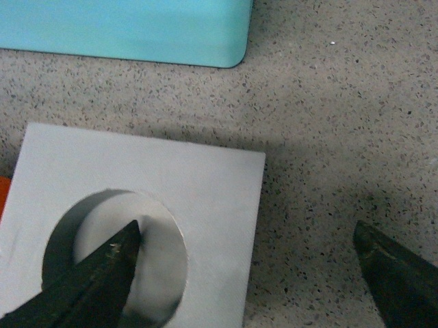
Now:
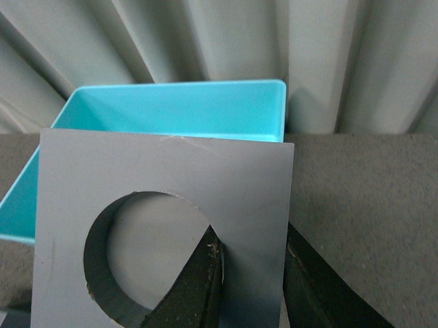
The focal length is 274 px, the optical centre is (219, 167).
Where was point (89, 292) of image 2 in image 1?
moved
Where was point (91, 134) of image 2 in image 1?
moved
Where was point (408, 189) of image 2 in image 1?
out of view
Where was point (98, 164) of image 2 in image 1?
moved
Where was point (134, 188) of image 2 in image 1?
moved
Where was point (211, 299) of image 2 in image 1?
on the gripper
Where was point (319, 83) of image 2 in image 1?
out of view
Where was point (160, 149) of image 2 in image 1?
moved
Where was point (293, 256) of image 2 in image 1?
on the gripper
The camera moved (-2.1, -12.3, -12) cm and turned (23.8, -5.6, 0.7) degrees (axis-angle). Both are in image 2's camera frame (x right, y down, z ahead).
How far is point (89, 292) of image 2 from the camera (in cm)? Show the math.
In image 1: it moved, so can't triangulate
Depth by eye ≈ 9.4 cm
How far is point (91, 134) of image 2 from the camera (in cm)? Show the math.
In image 1: it moved, so can't triangulate
Depth by eye ≈ 9.3 cm
